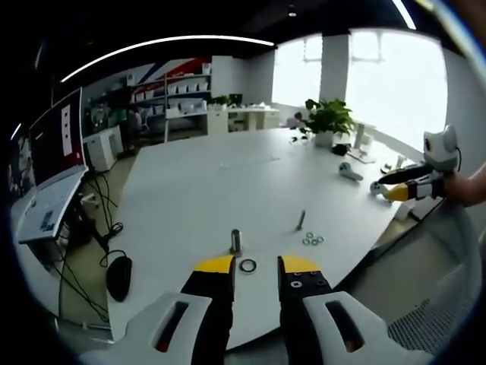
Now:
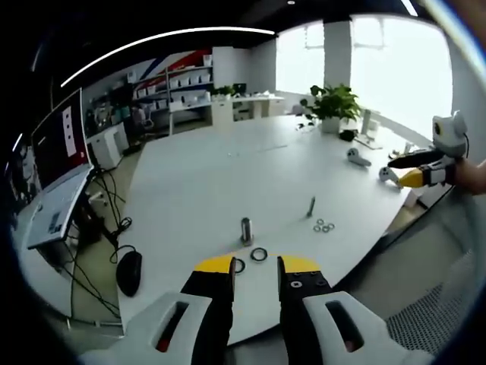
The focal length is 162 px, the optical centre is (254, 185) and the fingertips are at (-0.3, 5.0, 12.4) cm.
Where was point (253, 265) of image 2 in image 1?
[242, 276]
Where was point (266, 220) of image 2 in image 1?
[257, 232]
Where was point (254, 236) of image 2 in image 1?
[243, 247]
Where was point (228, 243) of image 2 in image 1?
[218, 253]
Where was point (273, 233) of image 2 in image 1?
[263, 245]
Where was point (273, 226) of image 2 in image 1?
[263, 239]
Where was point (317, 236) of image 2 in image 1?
[306, 248]
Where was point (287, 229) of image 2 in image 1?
[276, 241]
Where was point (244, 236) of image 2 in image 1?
[233, 247]
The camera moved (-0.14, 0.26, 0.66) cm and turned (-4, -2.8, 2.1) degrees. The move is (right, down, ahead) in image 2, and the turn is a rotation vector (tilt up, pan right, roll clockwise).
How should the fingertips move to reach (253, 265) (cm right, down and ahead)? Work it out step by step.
In image 1: (242, 276)
Lens distortion: too large to triangulate
Estimated depth ≈ 28.7 cm
Right of the camera ≈ -0.2 cm
Down from the camera ≈ 15.5 cm
Offset = (right, down, depth) − fingertips = (-0.2, 15.5, 28.7) − (-0.3, 5.0, 12.4) = (0.1, 10.5, 16.3) cm
Would closing now pinch that exact spot? no
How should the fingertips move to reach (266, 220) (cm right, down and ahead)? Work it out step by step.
In image 1: (257, 232)
Lens distortion: small
Without the rotation = (257, 232) rotated by (4, 2.8, -2.1) degrees = (266, 220)
Parallax in x = 266 − 266 = 0 px, too small to triangulate
Estimated depth ≈ 38.2 cm
Right of the camera ≈ 3.1 cm
Down from the camera ≈ 8.4 cm
Offset = (right, down, depth) − fingertips = (3.1, 8.4, 38.2) − (-0.3, 5.0, 12.4) = (3.4, 3.4, 25.8) cm
Would closing now pinch that exact spot? no
